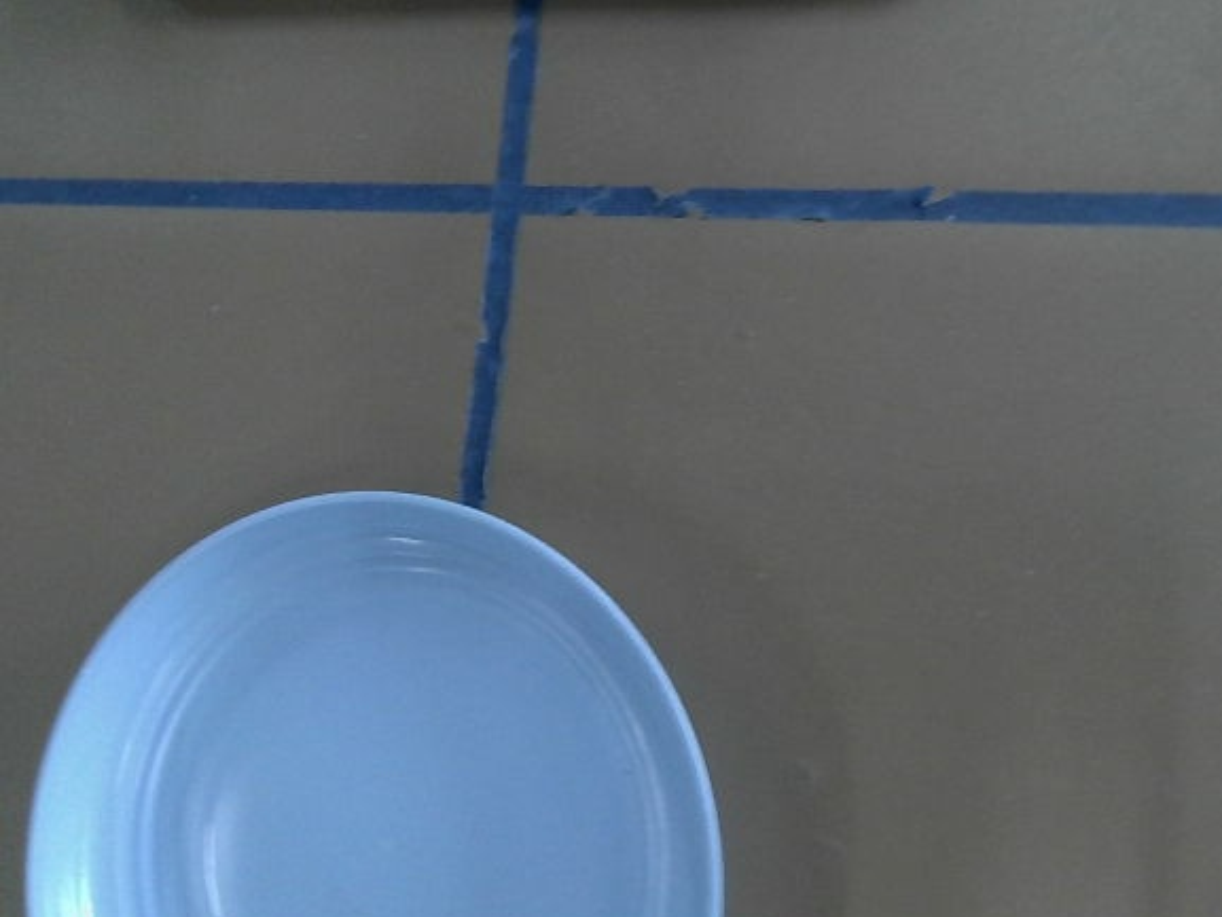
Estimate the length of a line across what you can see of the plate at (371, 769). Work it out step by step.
True size ~ 18.8 cm
Opposite edges: (51, 736), (695, 736)
Size in the image = 695 - 51 = 644 px
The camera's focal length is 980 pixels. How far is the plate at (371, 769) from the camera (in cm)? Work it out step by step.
Distance = focal length * true size / size in the image = 980 * 18.8 / 644 = 28.6 cm
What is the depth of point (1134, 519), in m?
0.27
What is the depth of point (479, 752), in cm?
28.6
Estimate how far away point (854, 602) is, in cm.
27.7
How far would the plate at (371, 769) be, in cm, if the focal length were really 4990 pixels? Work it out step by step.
Distance = focal length * true size / size in the image = 4990 * 18.8 / 644 = 145.7 cm
